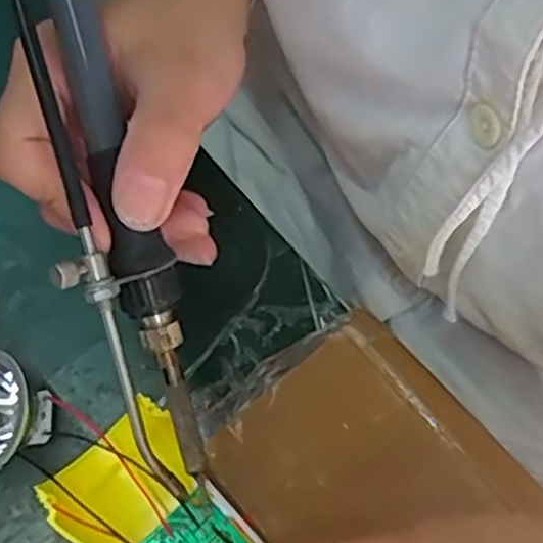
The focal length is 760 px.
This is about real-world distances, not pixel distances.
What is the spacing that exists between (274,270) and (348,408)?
64 millimetres

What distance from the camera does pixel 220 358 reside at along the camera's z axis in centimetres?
30.8

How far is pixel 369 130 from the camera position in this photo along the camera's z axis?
0.886 ft

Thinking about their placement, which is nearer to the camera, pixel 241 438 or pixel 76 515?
pixel 76 515

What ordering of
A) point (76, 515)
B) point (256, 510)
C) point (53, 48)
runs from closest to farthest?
1. point (53, 48)
2. point (76, 515)
3. point (256, 510)

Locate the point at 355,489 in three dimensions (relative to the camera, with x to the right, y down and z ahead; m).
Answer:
(0.031, 0.080, 0.291)

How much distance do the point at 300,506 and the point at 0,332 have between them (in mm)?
135

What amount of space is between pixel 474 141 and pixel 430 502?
0.135 m

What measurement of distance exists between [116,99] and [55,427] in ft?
0.416

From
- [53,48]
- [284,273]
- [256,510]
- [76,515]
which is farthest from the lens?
[284,273]

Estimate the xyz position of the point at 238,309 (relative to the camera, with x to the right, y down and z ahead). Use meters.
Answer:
(-0.014, 0.015, 0.314)

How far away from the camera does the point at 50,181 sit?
225mm

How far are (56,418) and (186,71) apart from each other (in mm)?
140

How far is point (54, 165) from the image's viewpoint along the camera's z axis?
0.226 meters

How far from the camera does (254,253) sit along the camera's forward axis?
1.056 feet

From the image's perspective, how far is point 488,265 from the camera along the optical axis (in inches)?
10.20

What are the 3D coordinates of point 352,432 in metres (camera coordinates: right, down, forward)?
(0.030, 0.061, 0.297)

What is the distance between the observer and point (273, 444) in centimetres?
29.5

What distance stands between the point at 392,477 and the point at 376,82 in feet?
0.473

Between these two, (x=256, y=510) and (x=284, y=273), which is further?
(x=284, y=273)

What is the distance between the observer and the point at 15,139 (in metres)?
0.223

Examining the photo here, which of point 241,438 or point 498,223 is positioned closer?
point 498,223

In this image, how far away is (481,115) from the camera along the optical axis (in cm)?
22.8
